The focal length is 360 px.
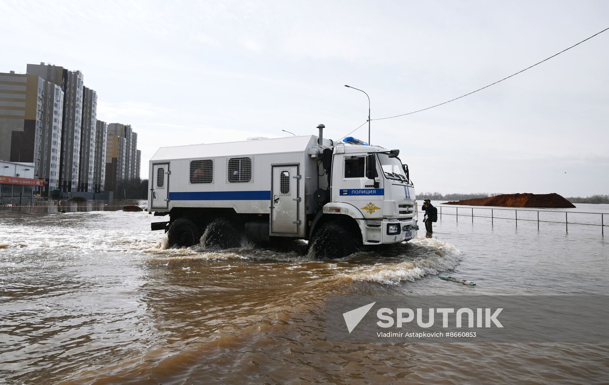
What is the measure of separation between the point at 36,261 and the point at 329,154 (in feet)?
26.6

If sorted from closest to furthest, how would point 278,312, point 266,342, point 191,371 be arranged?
point 191,371 → point 266,342 → point 278,312

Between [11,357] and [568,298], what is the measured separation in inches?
310

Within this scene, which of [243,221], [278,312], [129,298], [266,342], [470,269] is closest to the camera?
[266,342]

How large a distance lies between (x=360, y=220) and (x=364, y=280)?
8.57 ft

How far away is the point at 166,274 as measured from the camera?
7668 mm

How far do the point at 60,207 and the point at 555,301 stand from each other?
151 feet

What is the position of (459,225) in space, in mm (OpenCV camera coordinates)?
(10787, 2284, 24750)

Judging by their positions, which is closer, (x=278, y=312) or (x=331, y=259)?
(x=278, y=312)

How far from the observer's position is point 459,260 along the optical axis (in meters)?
10.1

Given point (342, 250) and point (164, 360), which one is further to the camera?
point (342, 250)

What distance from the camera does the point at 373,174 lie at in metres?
8.87

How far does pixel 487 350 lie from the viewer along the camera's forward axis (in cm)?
380

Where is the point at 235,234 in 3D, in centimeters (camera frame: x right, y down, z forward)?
(-213, 130, 1098)

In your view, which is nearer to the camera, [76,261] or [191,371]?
[191,371]

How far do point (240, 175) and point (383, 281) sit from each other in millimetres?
5816

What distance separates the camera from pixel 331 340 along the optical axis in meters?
3.92

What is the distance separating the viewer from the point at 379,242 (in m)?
8.57

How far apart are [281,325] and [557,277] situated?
276 inches

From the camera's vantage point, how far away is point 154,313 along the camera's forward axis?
4.84m

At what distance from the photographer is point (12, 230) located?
16.6 metres

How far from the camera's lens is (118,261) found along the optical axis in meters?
9.39

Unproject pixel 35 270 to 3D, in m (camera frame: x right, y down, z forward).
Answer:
(-6.03, 1.75, 7.96)
